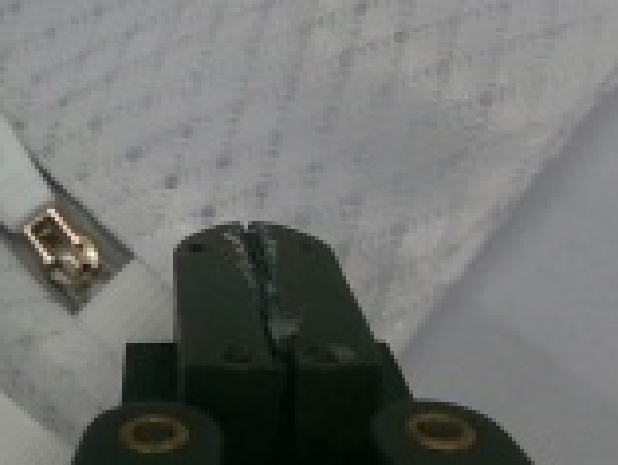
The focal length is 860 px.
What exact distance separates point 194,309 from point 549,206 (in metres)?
0.06

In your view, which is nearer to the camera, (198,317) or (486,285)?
(198,317)

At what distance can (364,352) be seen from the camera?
0.250 ft

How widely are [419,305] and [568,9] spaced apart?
51mm

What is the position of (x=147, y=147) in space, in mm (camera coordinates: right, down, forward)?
(-23, -12, 122)

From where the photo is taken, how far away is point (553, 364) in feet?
0.38

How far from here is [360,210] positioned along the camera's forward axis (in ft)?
0.40

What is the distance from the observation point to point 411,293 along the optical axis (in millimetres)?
116

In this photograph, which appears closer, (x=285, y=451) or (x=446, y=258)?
(x=285, y=451)

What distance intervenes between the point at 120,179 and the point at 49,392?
0.03 meters

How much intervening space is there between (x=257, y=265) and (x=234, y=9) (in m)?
0.06

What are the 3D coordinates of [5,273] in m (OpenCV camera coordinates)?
(-0.042, 0.006, 0.114)

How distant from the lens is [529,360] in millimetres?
115

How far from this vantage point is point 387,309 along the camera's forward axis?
11.6 cm

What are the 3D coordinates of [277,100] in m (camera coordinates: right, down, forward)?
(-0.005, -0.019, 0.126)

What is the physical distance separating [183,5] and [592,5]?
0.06 metres

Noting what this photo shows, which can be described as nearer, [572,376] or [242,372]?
[242,372]

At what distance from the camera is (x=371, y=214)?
0.12m

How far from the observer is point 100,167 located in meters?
0.12

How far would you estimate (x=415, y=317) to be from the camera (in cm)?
11.5
